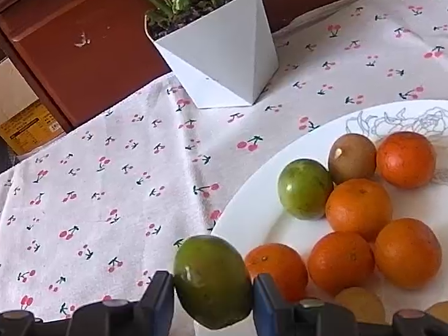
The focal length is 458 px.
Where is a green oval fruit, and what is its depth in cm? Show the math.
Position in the image: (214, 282)
Edges: (193, 236), (229, 326)
Size in the image = √((229 − 193)² + (326 − 236)²) = 97 px
Real size ≈ 3.0 cm
Depth = focal length × real size / size in the image = 458 × 3.0 / 97 = 14.2 cm
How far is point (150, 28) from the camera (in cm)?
34.2
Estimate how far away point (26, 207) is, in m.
0.388
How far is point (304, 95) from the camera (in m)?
0.331
